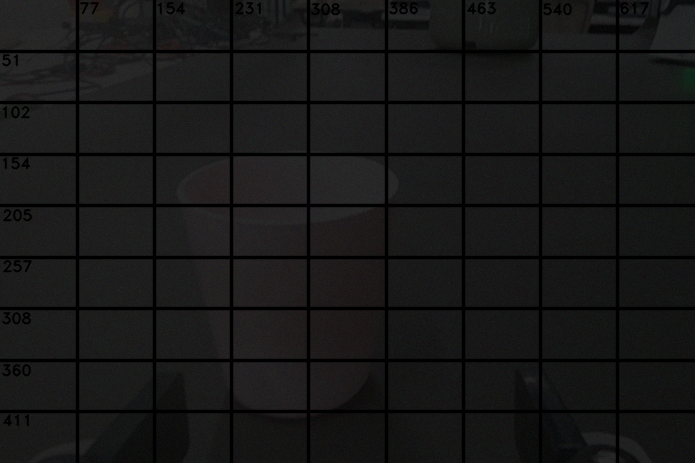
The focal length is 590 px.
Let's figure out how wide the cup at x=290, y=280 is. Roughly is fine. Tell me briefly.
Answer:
Best guess: 6 cm.
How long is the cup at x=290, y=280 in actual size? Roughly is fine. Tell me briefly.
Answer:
close to 10 cm
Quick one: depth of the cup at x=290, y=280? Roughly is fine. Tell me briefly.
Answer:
Estimated at 18 cm.
